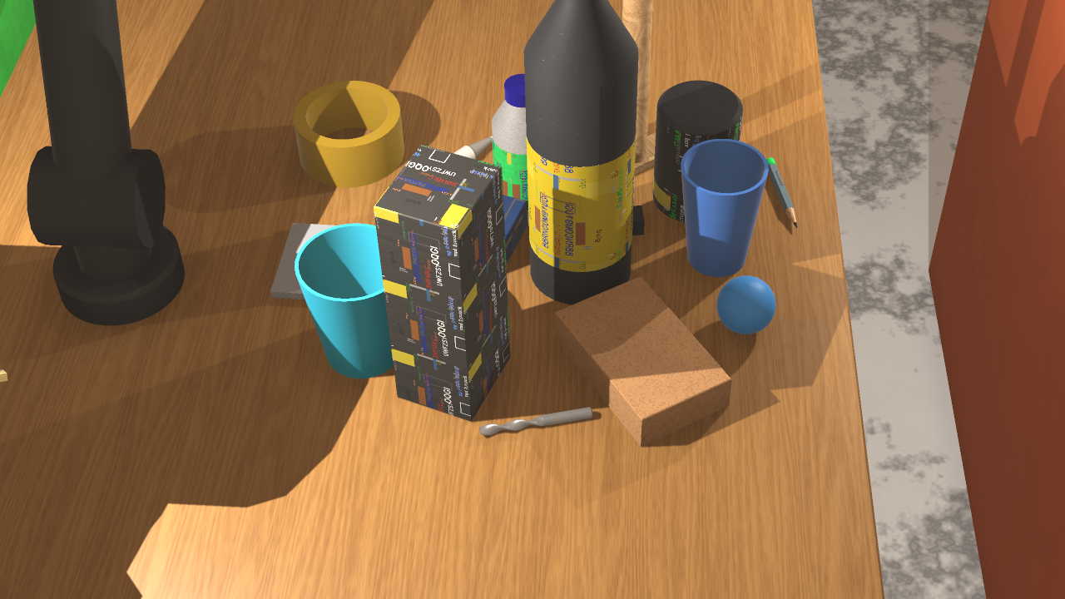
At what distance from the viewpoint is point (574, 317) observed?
1262mm

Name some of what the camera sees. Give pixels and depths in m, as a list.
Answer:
- box (642,360): 1.227 m

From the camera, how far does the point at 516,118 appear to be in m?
1.320

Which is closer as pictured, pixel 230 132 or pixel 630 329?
pixel 630 329

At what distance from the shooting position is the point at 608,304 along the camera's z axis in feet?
4.171

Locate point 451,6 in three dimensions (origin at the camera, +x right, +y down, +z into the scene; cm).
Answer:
(-8.6, -31.0, 163.2)

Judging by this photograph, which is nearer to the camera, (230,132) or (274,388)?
(274,388)

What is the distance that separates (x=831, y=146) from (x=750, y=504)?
4.458 feet

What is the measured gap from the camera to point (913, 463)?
1.985 m

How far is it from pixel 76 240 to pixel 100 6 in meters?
0.195

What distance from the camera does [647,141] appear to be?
145.1 cm

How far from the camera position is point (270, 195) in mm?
1425

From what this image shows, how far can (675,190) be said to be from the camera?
1.362m

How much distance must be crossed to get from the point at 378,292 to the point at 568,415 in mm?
180

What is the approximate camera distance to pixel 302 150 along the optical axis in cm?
142.8

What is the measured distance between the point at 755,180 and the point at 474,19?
0.439 metres

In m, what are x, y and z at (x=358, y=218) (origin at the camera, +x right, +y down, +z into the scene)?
(-0.158, -0.074, 1.401)
